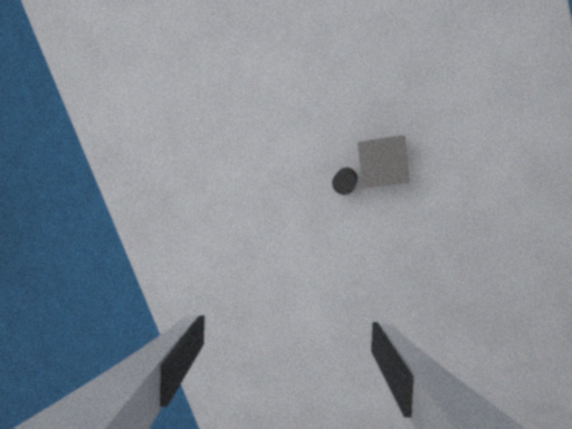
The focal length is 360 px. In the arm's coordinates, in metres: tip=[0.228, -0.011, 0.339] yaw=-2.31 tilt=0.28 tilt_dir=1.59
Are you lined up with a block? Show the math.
Block: pixel (383, 161)
Going straight down, the gripper lands at: (346, 189)
Error right in the picture ≈ 0.038 m
Error up in the picture ≈ 0.040 m
Picture right, in the arm's axes = (cos(yaw), sin(yaw)) = (cos(-2.31), sin(-2.31)) = (-0.674, -0.739)
Picture up, in the arm's axes = (-sin(yaw), cos(yaw)) = (0.739, -0.674)
Move = error right × picture right + error up × picture up = 0.038 × (-0.674, -0.739) + 0.040 × (0.739, -0.674) = (0.004, -0.055) m
Goal = tip + move = (0.228, -0.011) + (0.004, -0.055) = (0.232, -0.066) m
Length of the move = √(0.004² + (-0.055)²) = 0.055 m
Lined up (within 0.02 m)? 0.055 ≥ 0.02, so no
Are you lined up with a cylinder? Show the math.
Cylinder: pixel (344, 181)
Going straight down, the gripper lands at: (346, 189)
Error right in the picture ≈ 0.000 m
Error up in the picture ≈ 0.015 m
Picture right, in the arm's axes = (cos(yaw), sin(yaw)) = (cos(-2.31), sin(-2.31)) = (-0.674, -0.739)
Picture up, in the arm's axes = (-sin(yaw), cos(yaw)) = (0.739, -0.674)
Move = error right × picture right + error up × picture up = 0.000 × (-0.674, -0.739) + 0.015 × (0.739, -0.674) = (0.011, -0.010) m
Goal = tip + move = (0.228, -0.011) + (0.011, -0.010) = (0.239, -0.021) m
Length of the move = √(0.011² + (-0.010)²) = 0.015 m
Lined up (within 0.02 m)? 0.015 < 0.02, so yes
